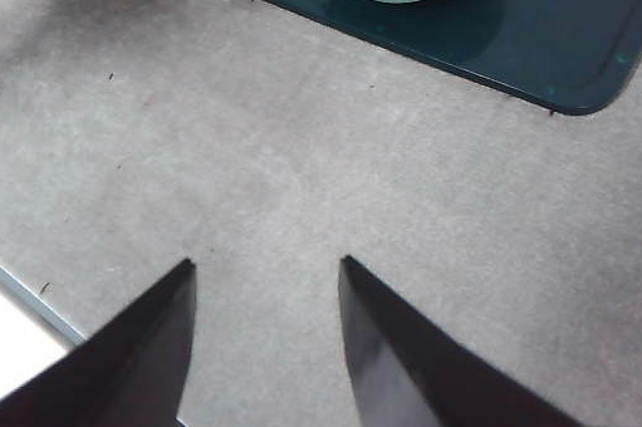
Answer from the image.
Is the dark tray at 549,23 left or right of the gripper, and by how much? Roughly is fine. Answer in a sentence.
I need to move sideways to line up with the dark tray at 549,23, and the move is 17 cm right.
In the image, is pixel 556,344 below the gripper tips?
Yes.
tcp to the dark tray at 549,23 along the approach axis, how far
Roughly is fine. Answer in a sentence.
The forward distance from the fingertips along the gripper's pointing direction to the dark tray at 549,23 is 24 cm.
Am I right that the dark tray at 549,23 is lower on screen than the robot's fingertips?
No.
